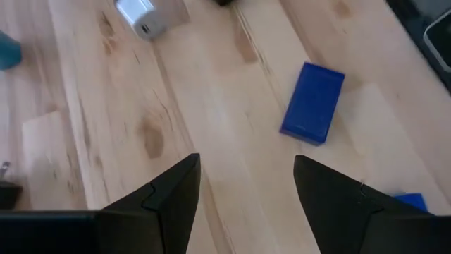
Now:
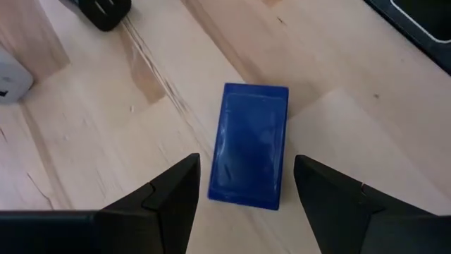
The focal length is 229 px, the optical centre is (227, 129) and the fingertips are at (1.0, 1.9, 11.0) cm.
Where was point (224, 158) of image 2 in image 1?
[294, 111]
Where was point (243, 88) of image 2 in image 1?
[316, 66]
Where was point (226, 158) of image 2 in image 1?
[295, 111]
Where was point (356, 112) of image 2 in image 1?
[383, 102]
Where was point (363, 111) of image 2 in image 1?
[387, 102]
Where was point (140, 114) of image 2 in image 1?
[237, 69]
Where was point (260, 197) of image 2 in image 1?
[316, 134]
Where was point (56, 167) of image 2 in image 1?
[173, 88]
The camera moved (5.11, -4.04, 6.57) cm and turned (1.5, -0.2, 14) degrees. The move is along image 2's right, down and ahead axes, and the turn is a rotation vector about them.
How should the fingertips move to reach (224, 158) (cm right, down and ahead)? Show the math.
Match in image 1: (294, 111)
Lens distortion: small
Corrected for the turn = (294, 111) rotated by (-1.5, 0.2, -14) degrees = (289, 101)
Shift in x = 289 - 224 = 65 px
Pixels from centre = 289 - 227 = 62 px
Depth = (focal length * move right - pixels from centre * move ahead) / shift = (229 * 5.11 - 62 * 6.57) / 65 = (1170.19 - 407.34) / 65 = 762.85 / 65 = 11.7 cm
Right of the camera = (x - centre x) * depth / focal length = (224 - 227) * 11.7 / 229 = -0.2 cm
Down from the camera = (y - centre y) * depth / focal length = (158 - 129) * 11.7 / 229 = 1.5 cm
From the fingertips = (right, down, depth) - fingertips = (-0.2, 1.5, 11.7) - (1.0, 1.9, 11.0) = (-1.2, -0.4, 0.7) cm
Would closing now pinch that exact spot? maybe
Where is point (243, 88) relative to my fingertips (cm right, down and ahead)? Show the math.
Match in image 1: (316, 66)
Lens distortion: small
Corrected for the turn = (316, 66) rotated by (-1.5, 0.2, -14) degrees = (299, 53)
Shift in x = 299 - 243 = 56 px
Pixels from centre = 299 - 227 = 72 px
Depth = (focal length * move right - pixels from centre * move ahead) / shift = (229 * 5.11 - 72 * 6.57) / 56 = (1170.19 - 473.04) / 56 = 697.15 / 56 = 12.4 cm
Right of the camera = (x - centre x) * depth / focal length = (243 - 227) * 12.4 / 229 = 0.9 cm
Down from the camera = (y - centre y) * depth / focal length = (88 - 129) * 12.4 / 229 = -2.2 cm
From the fingertips = (right, down, depth) - fingertips = (0.9, -2.2, 12.4) - (1.0, 1.9, 11.0) = (-0.1, -4.1, 1.4) cm
Would closing now pinch that exact spot? no
